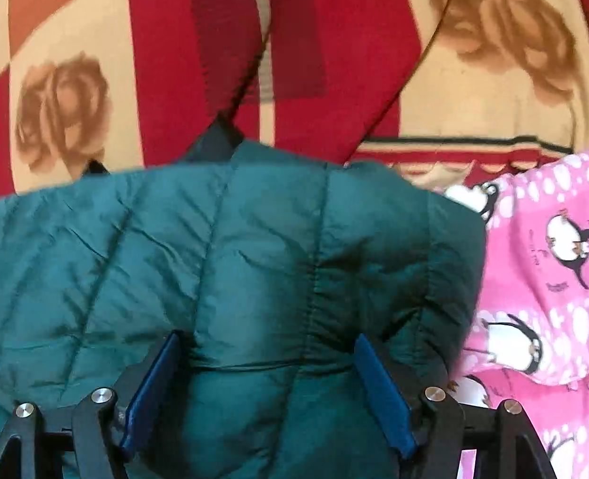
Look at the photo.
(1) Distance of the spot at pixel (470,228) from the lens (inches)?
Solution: around 5.5 in
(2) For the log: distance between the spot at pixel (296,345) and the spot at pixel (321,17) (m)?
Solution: around 0.242 m
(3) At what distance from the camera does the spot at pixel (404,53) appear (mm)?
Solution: around 192 mm
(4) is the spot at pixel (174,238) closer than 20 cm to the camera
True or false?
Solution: true
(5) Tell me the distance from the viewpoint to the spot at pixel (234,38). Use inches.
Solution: around 7.9 in
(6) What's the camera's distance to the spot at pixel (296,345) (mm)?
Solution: around 107 mm
